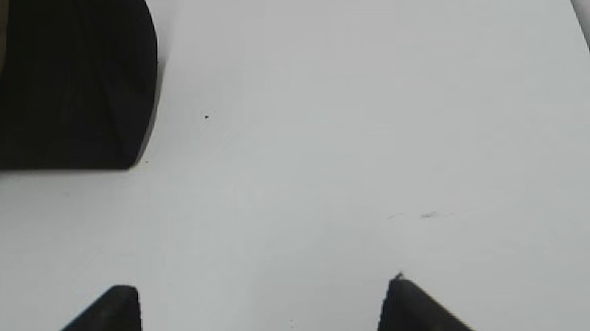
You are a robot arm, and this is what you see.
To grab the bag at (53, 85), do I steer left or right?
left
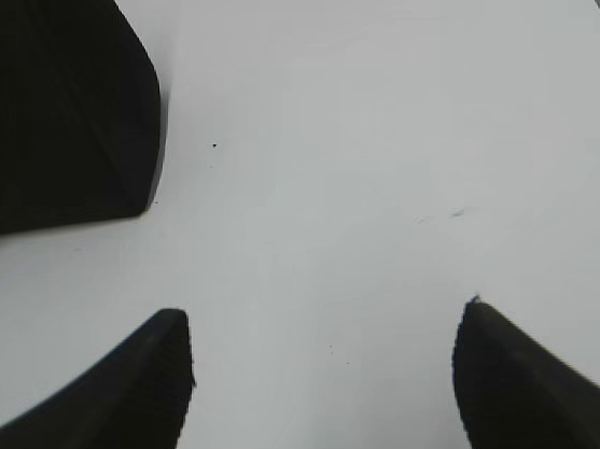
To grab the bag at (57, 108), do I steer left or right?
left
